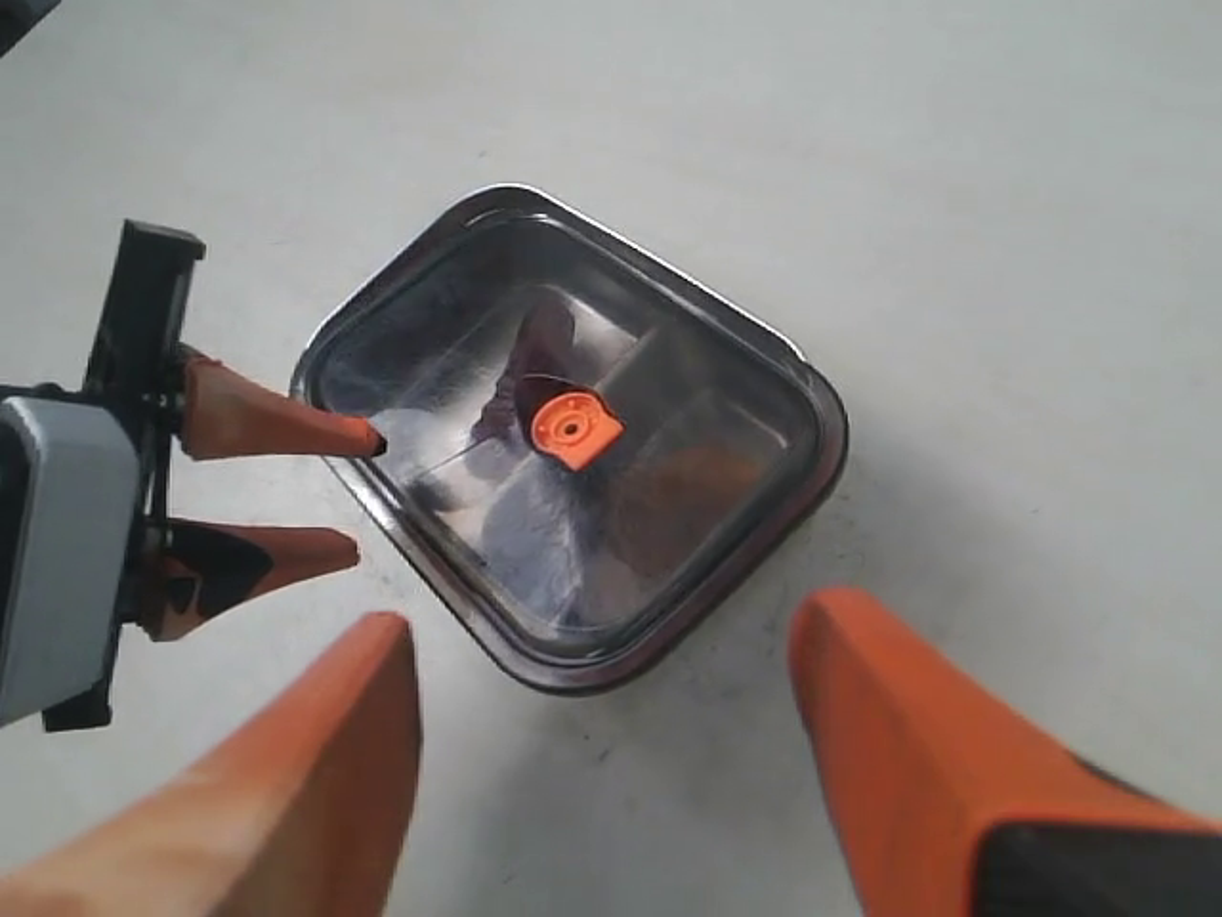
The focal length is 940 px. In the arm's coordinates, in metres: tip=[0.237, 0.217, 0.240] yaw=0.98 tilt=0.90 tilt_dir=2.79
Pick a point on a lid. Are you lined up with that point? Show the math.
Lid: at (489, 333)
Where the gripper would land if it went straight down: (799, 857)
Error right in the image ≈ -0.141 m
Error up in the image ≈ 0.253 m
Image right, in the arm's axes = (cos(yaw), sin(yaw)) = (cos(0.98), sin(0.98)) = (0.557, 0.830)
Image up, in the arm's axes = (-sin(yaw), cos(yaw)) = (-0.830, 0.557)
Move = error right * image right + error up * image up = -0.141 * (0.557, 0.830) + 0.253 * (-0.830, 0.557) = (-0.289, 0.024) m
New position = tip + move = (0.237, 0.217) + (-0.289, 0.024) = (-0.052, 0.241) m
Length of the move = sqrt((-0.289)^2 + 0.024^2) = 0.290 m
Lined up (within 0.02 m)? 0.290 >= 0.02, so no
